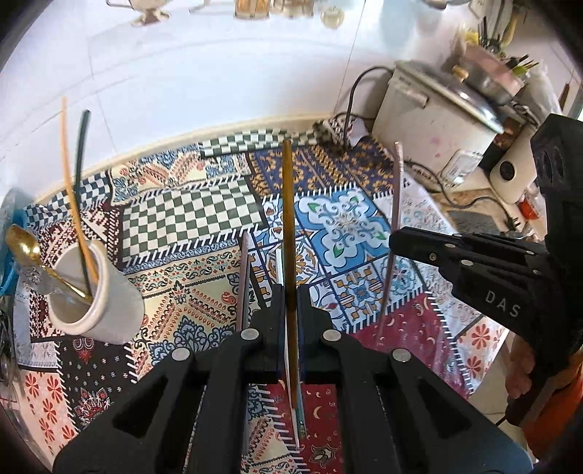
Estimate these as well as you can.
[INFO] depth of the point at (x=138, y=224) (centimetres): 26.3
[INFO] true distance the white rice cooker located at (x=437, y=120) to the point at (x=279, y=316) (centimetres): 37.1
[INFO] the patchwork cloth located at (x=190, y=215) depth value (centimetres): 28.6
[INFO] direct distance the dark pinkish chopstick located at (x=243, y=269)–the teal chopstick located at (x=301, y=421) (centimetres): 18.4
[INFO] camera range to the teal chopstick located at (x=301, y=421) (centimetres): 16.9
